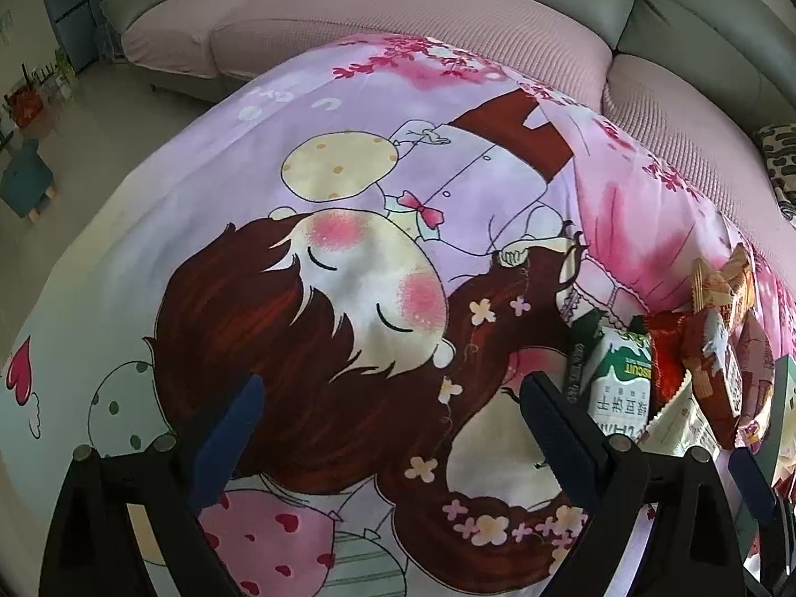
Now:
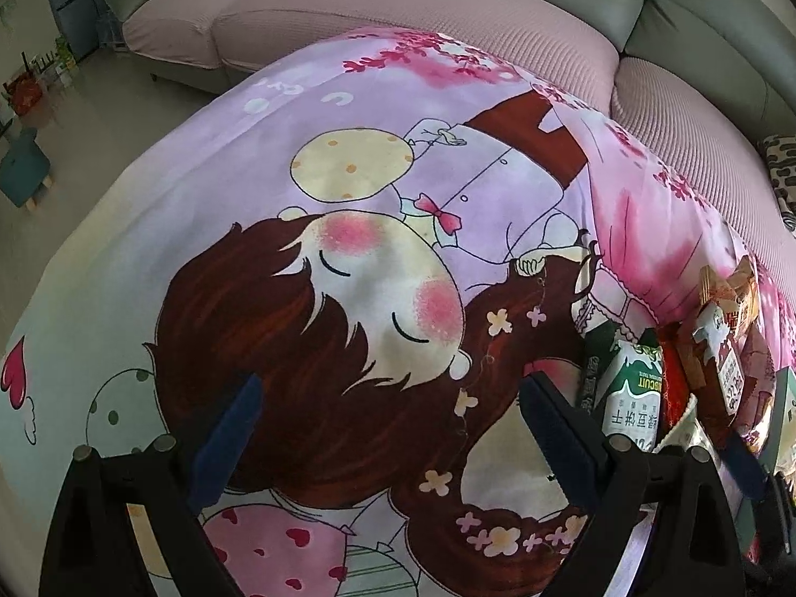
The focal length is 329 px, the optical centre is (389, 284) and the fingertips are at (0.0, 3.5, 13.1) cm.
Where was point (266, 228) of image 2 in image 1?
[258, 227]
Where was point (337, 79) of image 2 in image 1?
[327, 85]
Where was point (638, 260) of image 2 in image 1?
[626, 249]
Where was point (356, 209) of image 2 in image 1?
[342, 208]
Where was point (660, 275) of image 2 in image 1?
[649, 264]
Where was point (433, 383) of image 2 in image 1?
[417, 371]
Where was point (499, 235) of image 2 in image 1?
[481, 228]
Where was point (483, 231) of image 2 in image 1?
[466, 225]
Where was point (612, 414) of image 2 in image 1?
[598, 400]
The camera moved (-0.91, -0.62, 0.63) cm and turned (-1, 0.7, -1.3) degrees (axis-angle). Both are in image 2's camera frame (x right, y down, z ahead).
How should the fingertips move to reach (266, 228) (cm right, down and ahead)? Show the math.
Match in image 1: (258, 227)
Lens distortion: too large to triangulate
Estimated depth ≈ 15.3 cm
Right of the camera ≈ -6.1 cm
Down from the camera ≈ -2.8 cm
Offset = (right, down, depth) − fingertips = (-6.1, -2.8, 15.3) − (0.0, 3.5, 13.1) = (-6.1, -6.3, 2.2) cm
Would closing now pinch that exact spot? no
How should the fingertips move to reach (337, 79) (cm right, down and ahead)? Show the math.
Match in image 1: (327, 85)
Lens distortion: too large to triangulate
Estimated depth ≈ 21.6 cm
Right of the camera ≈ -4.0 cm
Down from the camera ≈ -15.8 cm
Offset = (right, down, depth) − fingertips = (-4.0, -15.8, 21.6) − (0.0, 3.5, 13.1) = (-4.0, -19.3, 8.5) cm
Would closing now pinch that exact spot? no
